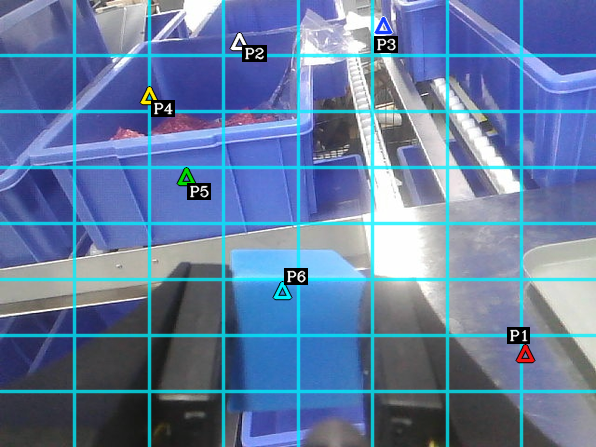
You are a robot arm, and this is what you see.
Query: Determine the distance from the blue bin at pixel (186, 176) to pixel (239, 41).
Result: 17.2 in
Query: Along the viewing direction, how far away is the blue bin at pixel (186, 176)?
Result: 22.9 in
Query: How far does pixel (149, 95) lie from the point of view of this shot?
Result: 35.4 in
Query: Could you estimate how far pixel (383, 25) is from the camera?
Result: 50.6 in
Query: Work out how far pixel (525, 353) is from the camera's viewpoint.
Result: 14.4 in
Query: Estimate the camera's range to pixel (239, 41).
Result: 35.9 in
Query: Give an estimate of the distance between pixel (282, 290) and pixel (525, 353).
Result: 13.0 in
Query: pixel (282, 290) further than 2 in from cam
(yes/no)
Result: Yes
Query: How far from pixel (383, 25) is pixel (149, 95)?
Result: 28.1 in
